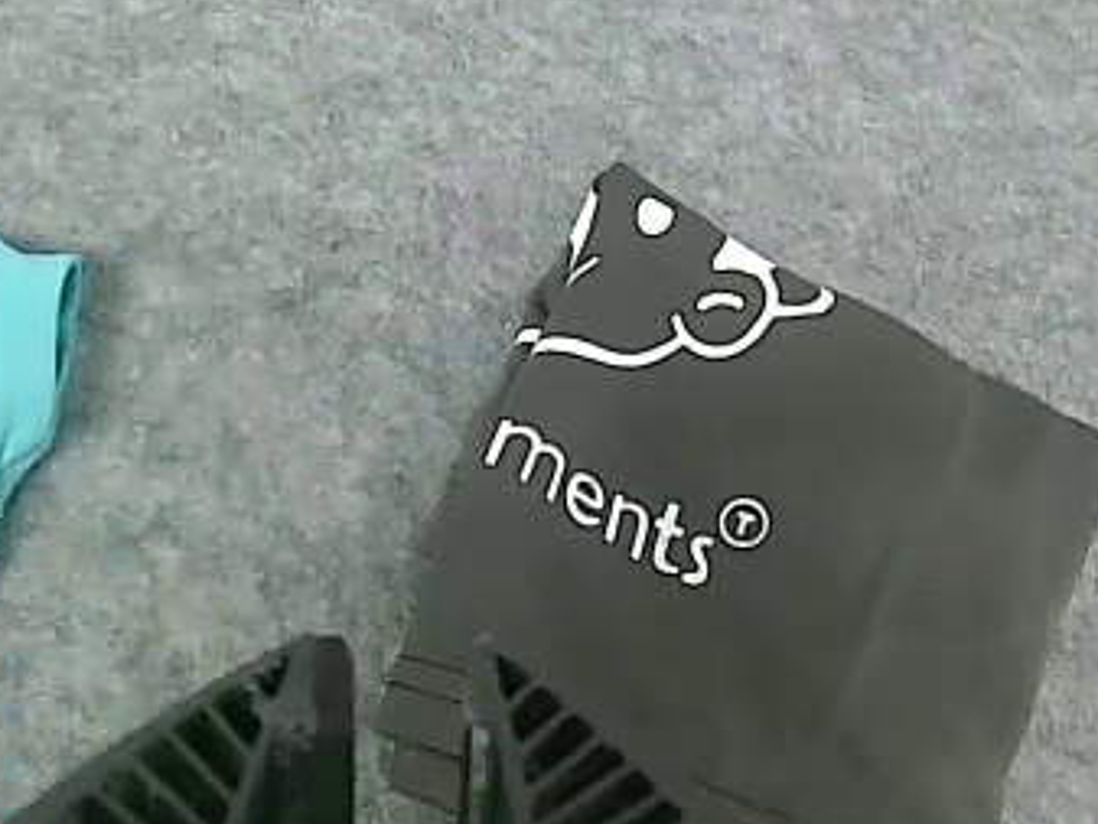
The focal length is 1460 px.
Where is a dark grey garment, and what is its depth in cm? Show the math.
Position in the image: (770, 532)
Edge pixels: (459, 458), (1034, 688)
Size in the image = √((1034 - 459)² + (688 - 458)²) = 619 px
Actual size ≈ 15.1 cm
Depth = focal length × actual size / size in the image = 1460 × 15.1 / 619 = 35.6 cm
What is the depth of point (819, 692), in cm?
34.8
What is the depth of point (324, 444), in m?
0.359
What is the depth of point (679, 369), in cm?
36.8
